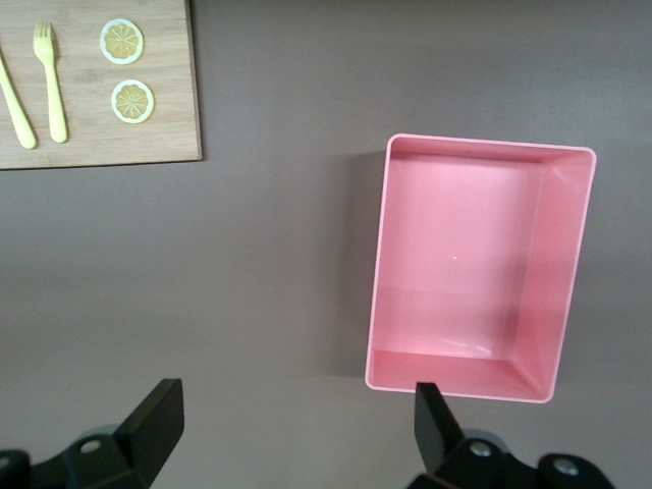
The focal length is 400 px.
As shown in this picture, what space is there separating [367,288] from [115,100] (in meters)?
0.451

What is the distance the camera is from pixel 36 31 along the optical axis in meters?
0.539

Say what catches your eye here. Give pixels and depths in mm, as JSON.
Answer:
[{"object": "wooden board", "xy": [154, 122], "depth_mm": 557}, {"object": "pink bin", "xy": [464, 370], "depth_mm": 563}]

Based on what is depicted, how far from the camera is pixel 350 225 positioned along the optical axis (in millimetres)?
577

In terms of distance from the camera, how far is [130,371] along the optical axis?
63.0cm

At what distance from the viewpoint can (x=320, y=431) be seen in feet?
2.077

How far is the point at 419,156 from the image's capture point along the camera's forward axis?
55.6 centimetres

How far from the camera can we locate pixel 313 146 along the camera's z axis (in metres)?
0.561

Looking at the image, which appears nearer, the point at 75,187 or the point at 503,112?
the point at 503,112

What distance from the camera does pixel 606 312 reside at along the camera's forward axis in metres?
0.581

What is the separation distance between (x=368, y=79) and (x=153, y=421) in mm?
519

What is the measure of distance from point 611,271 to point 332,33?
20.68 inches

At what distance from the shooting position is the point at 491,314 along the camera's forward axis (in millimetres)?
590

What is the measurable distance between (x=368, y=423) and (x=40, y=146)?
2.131 ft

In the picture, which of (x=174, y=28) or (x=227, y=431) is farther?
(x=227, y=431)

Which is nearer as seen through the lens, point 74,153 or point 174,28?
point 174,28

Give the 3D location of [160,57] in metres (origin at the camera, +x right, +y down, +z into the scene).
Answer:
(-0.233, -0.261, 0.541)

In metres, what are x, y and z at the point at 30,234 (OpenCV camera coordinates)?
(-0.460, -0.017, 0.601)
